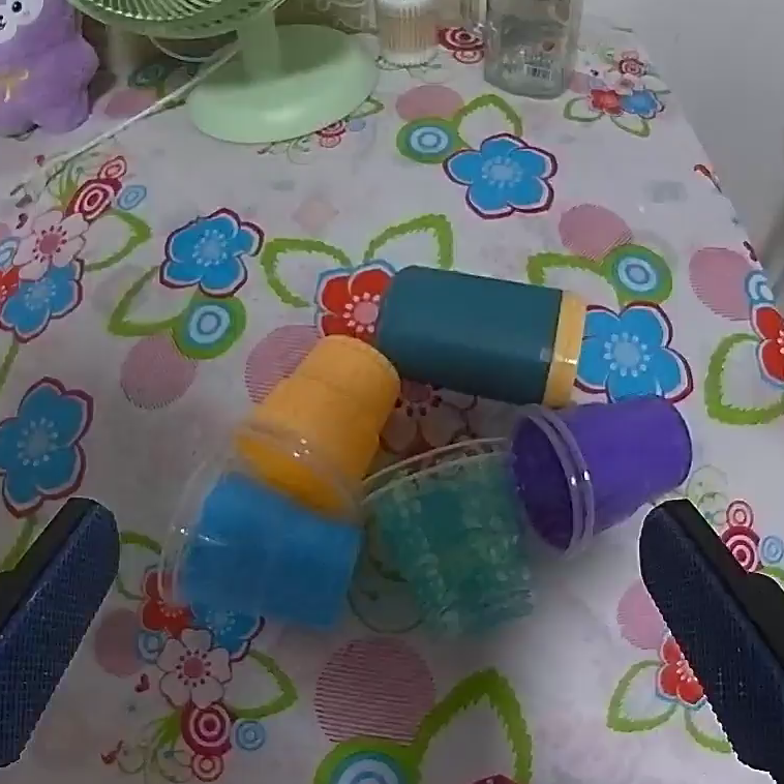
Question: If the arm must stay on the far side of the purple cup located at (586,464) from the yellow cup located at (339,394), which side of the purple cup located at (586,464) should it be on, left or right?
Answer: right

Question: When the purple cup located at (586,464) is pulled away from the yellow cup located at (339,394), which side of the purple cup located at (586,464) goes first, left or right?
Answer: right

